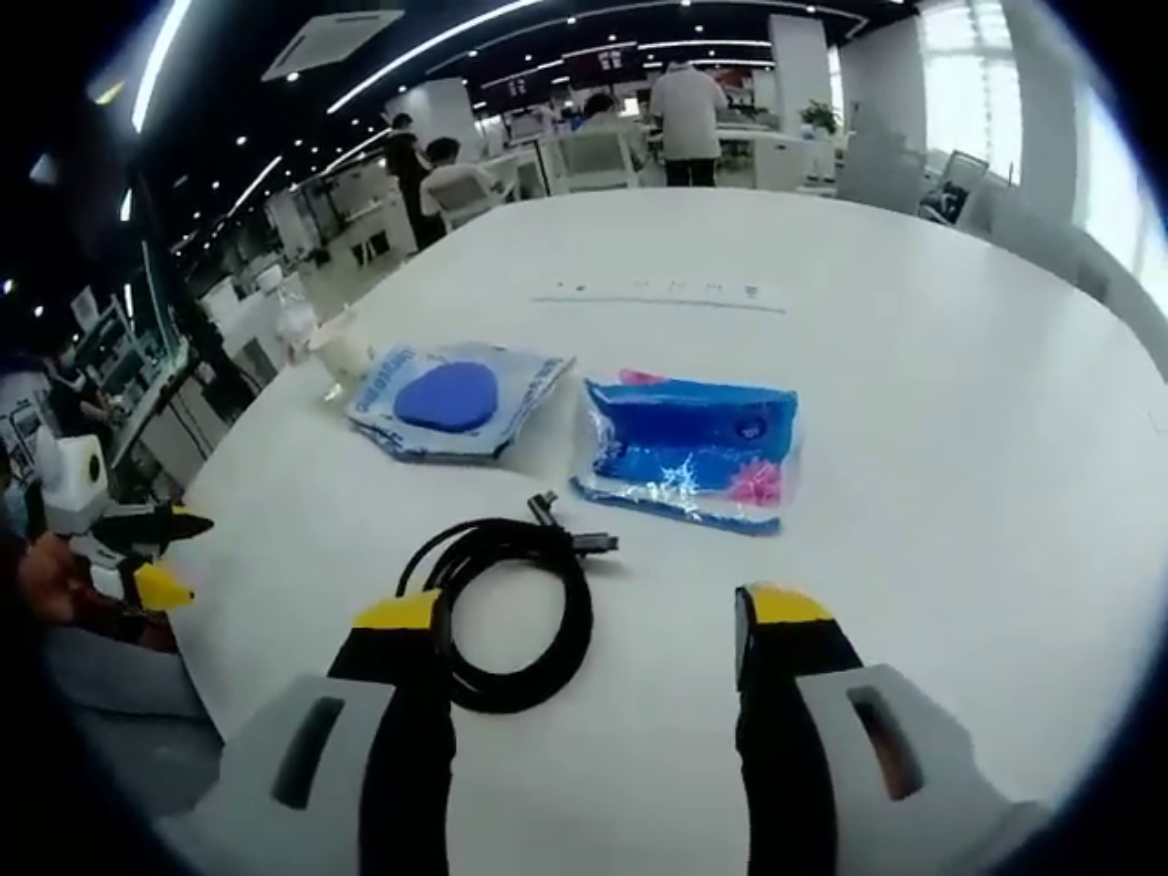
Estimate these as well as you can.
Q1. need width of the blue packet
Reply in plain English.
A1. The span of the blue packet from edge to edge is 8 cm.

